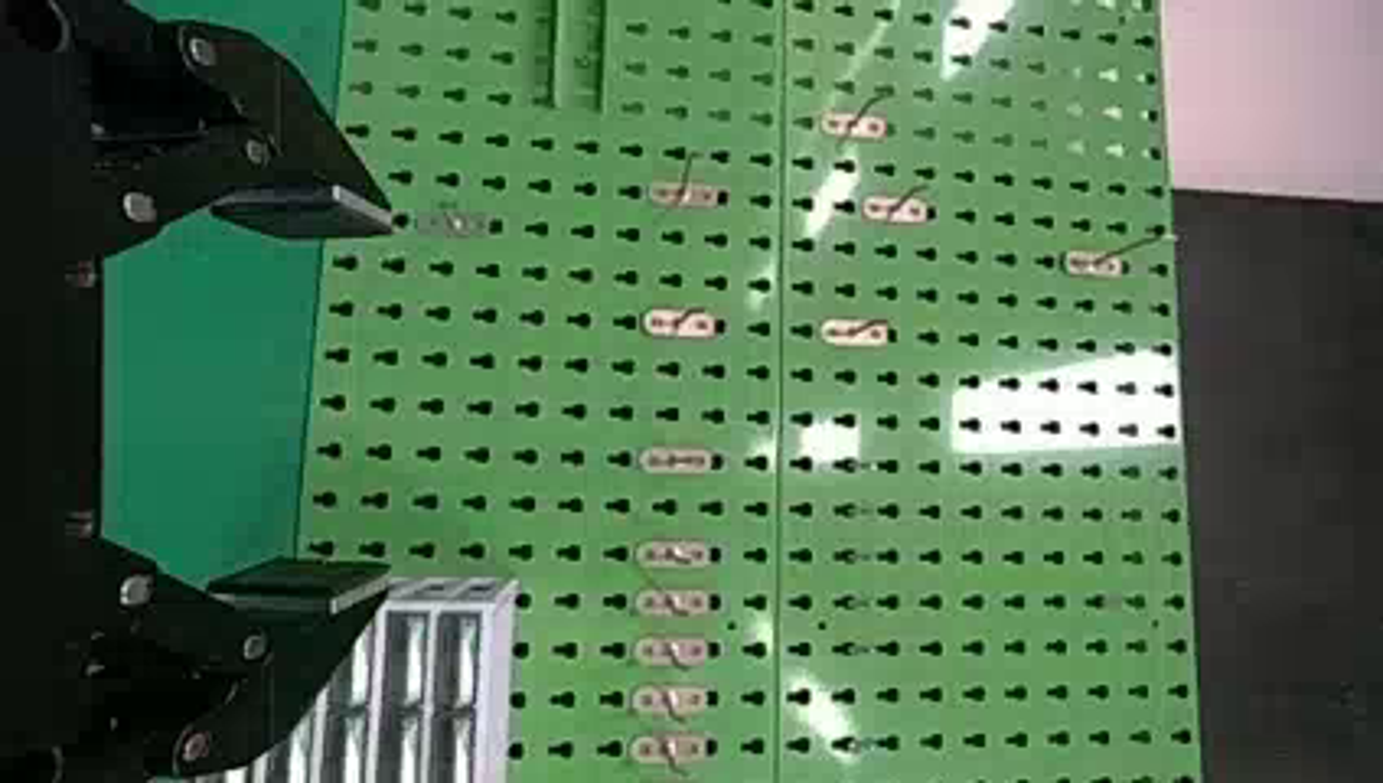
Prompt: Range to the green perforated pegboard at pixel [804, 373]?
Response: 0.809 m.

